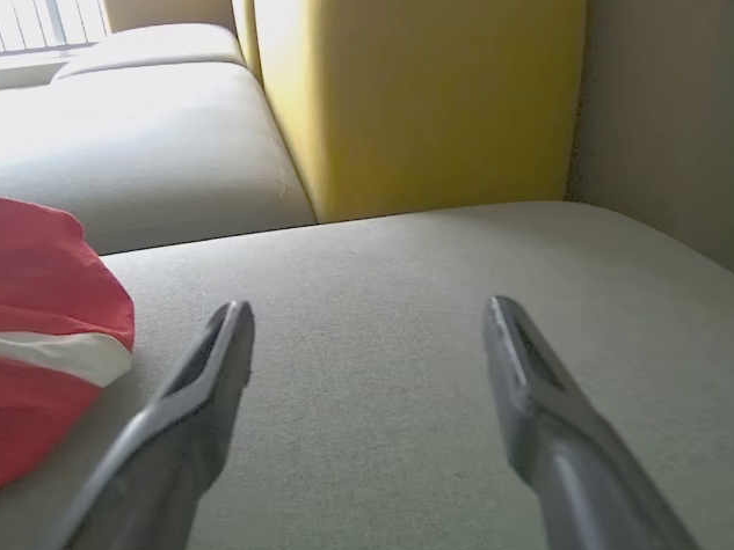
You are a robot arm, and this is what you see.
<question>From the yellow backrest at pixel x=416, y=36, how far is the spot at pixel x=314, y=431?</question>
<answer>About 465 millimeters, straight-line.</answer>
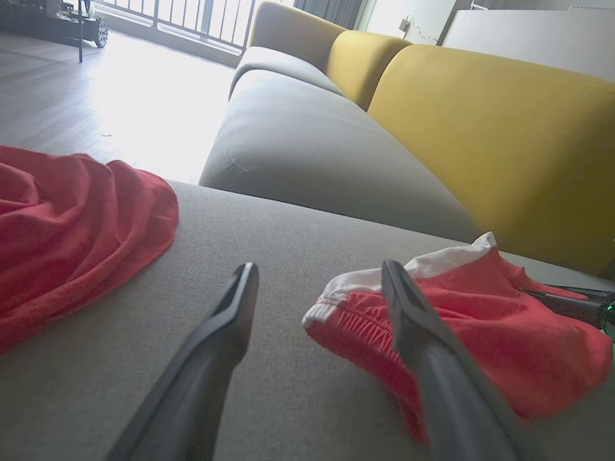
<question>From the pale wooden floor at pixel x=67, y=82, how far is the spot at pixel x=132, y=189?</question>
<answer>About 1838 millimeters, straight-line.</answer>
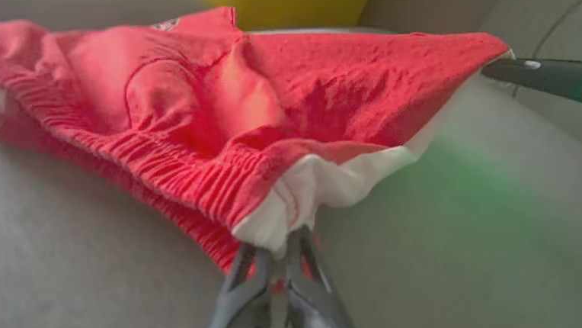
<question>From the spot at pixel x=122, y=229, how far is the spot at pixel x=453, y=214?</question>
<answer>About 219 millimeters, straight-line.</answer>
